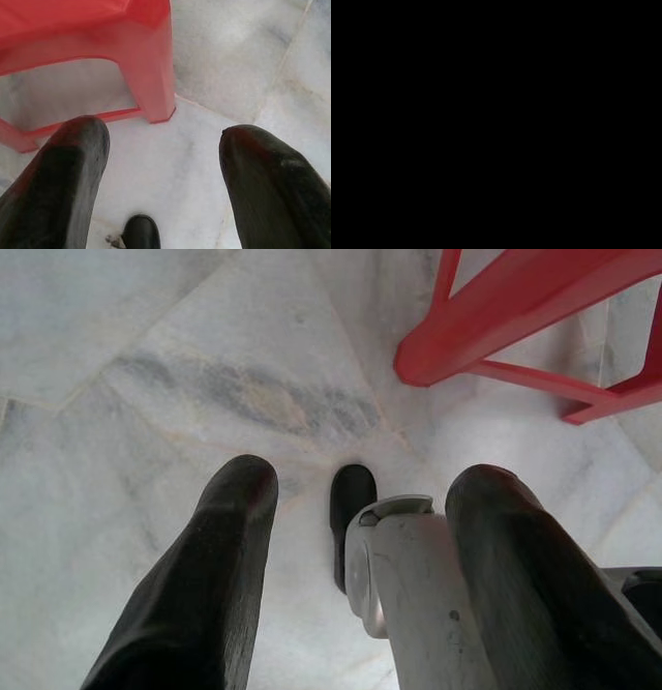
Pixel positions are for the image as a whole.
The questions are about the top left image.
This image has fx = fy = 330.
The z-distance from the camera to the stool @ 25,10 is 23 centimetres.
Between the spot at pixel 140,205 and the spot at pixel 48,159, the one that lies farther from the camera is the spot at pixel 140,205.
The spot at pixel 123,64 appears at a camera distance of 30 centimetres.
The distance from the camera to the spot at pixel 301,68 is 71 centimetres.
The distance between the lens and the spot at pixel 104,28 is 23 centimetres.
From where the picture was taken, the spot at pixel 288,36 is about 71 centimetres away.
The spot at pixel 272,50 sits 71 centimetres from the camera.
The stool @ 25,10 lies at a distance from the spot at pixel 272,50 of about 58 centimetres.
